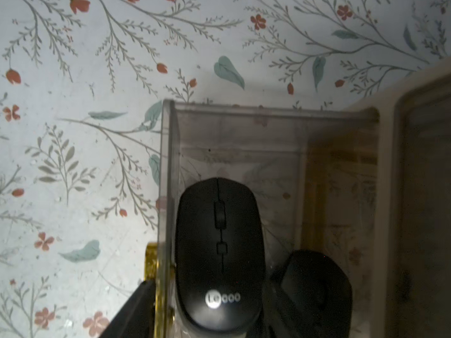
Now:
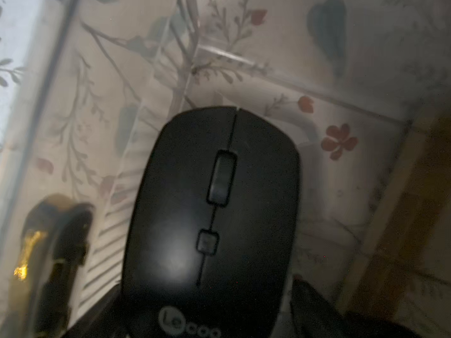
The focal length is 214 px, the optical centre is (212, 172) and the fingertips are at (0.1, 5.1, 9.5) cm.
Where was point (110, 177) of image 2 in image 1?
[158, 199]
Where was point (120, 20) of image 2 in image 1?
[131, 120]
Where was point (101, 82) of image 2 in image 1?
[135, 153]
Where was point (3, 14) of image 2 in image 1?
[75, 149]
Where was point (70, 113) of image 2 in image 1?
[122, 177]
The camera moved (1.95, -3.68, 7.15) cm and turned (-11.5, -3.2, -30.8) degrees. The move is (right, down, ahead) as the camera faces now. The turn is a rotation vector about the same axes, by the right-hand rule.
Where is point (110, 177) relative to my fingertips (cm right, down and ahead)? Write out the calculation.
Match in image 1: (158, 199)
Lens distortion: small
With the camera's turn undone = (158, 199) rotated by (11.5, 3.2, 30.8) degrees = (175, 130)
Disparity in x = 175 − 110 = 65 px
Pixels from centre = 175 − 212 = -37 px
Depth = (focal length × move right − pixels from centre × move ahead) ÷ disparity = (214 × 1.95 − (-37) × 7.15) ÷ 65 = (417.3 − (-264.55)) ÷ 65 = 681.85 ÷ 65 = 10.5 cm
Right of the camera = (x − centre x) × depth ÷ focal length = (110 − 212) × 10.5 ÷ 214 = -5.0 cm
Down from the camera = (y − centre y) × depth ÷ focal length = (177 − 172) × 10.5 ÷ 214 = 0.2 cm
From the fingertips = (right, down, depth) − fingertips = (-5.0, 0.2, 10.5) − (0.1, 5.1, 9.5) = (-5.1, -4.9, 1.0) cm
Would closing now pinch that exact spot? no
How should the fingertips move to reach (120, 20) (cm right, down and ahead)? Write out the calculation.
Match in image 1: (131, 120)
Lens distortion: small
With the camera's turn undone = (131, 120) rotated by (11.5, 3.2, 30.8) degrees = (190, 40)
Disparity in x = 190 − 120 = 70 px
Pixels from centre = 190 − 212 = -22 px
Depth = (focal length × move right − pixels from centre × move ahead) ÷ disparity = (214 × 1.95 − (-22) × 7.15) ÷ 70 = (417.3 − (-157.3)) ÷ 70 = 574.6 ÷ 70 = 8.2 cm
Right of the camera ≈ -3.5 cm
Down from the camera ≈ -5.4 cm
From the fingertips = (right, down, depth) − fingertips = (-3.5, -5.4, 8.2) − (0.1, 5.1, 9.5) = (-3.6, -10.5, -1.3) cm
Would closing now pinch that exact spot? no
